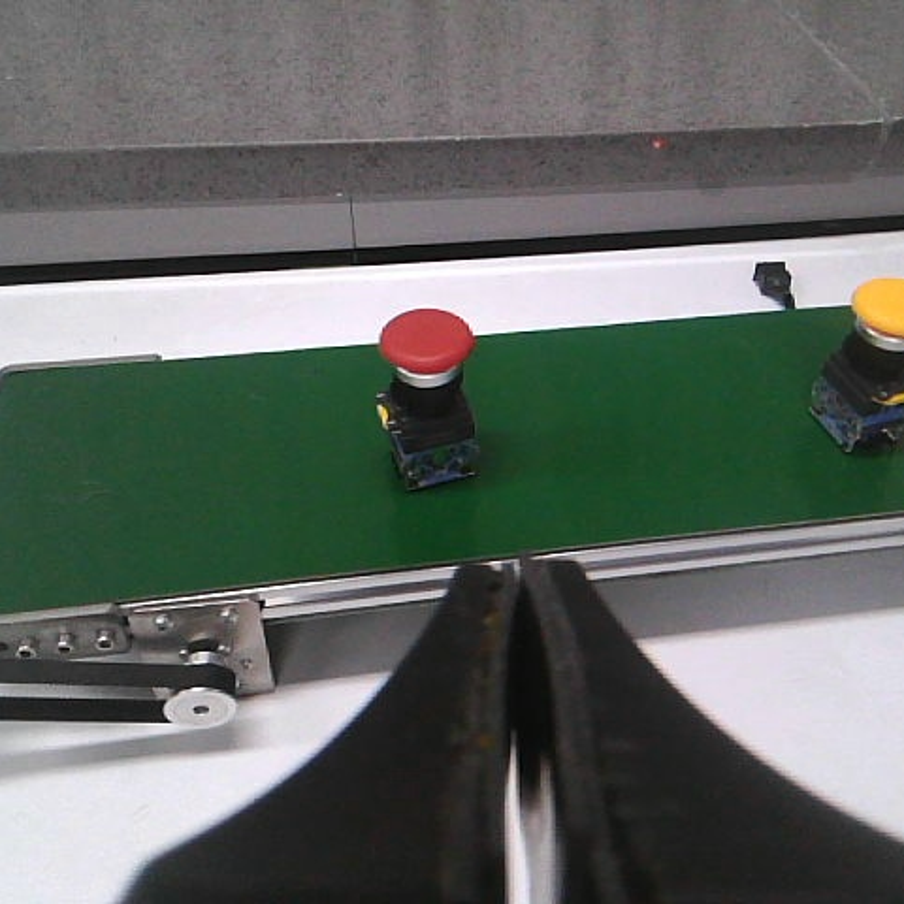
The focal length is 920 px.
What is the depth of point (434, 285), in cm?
64.2
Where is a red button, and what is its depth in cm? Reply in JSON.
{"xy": [424, 339], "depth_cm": 36.8}
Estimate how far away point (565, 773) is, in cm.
7.3
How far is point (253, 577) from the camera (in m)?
0.372
